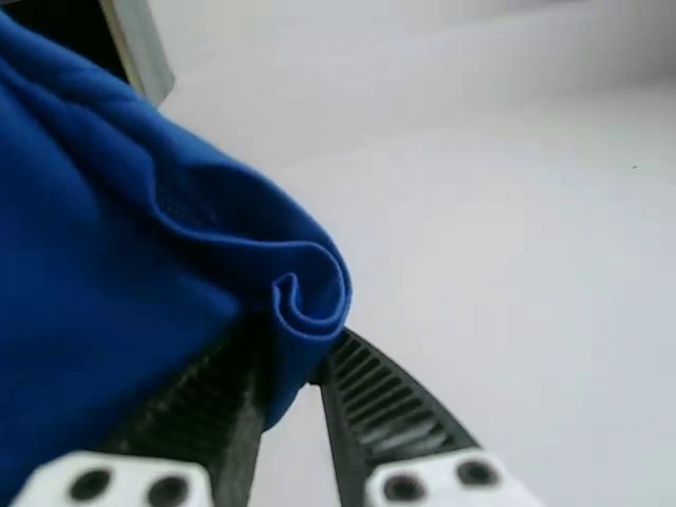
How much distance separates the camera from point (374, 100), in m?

1.30

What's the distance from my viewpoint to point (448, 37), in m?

1.24

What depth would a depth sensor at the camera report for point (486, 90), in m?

1.27

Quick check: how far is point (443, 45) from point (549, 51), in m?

0.27

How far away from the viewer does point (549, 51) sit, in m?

1.24

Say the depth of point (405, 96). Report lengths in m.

1.29

